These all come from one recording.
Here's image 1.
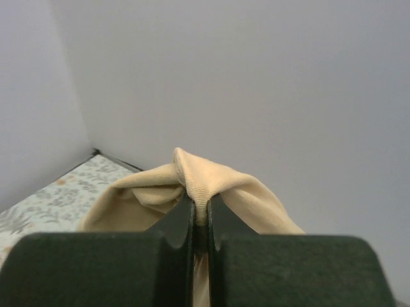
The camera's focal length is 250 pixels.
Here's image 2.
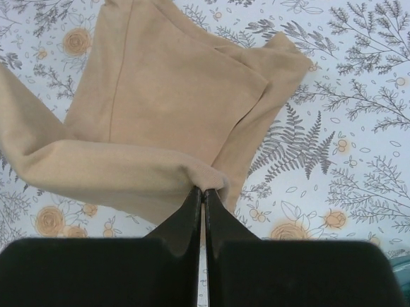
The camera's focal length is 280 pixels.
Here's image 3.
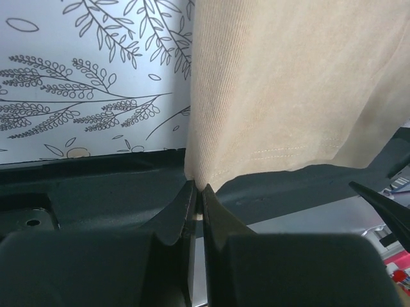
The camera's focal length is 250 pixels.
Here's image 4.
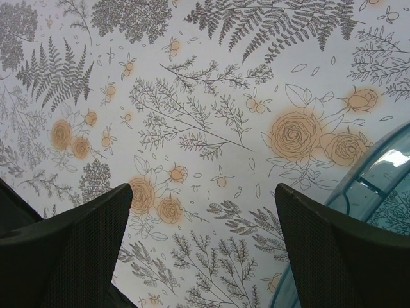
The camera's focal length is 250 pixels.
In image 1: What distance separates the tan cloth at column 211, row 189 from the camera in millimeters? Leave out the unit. 124
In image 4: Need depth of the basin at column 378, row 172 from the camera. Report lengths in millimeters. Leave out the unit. 118
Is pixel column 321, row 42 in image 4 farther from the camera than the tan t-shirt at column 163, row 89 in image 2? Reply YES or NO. NO
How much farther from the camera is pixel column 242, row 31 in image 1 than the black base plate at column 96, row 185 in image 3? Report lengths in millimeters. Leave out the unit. 367
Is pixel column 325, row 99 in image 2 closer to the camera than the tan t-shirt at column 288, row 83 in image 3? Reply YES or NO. NO
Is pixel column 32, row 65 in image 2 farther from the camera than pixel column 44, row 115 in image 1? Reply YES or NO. NO
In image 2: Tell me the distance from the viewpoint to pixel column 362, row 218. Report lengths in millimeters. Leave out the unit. 294
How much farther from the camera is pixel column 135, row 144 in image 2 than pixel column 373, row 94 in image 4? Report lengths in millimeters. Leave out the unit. 149
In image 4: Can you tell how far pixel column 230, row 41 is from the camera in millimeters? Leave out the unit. 237
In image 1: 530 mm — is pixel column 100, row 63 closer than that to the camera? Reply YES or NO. NO
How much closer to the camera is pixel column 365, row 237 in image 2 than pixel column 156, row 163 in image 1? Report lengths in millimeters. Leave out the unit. 620
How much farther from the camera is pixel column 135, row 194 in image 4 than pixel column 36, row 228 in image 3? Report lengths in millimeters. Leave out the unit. 129
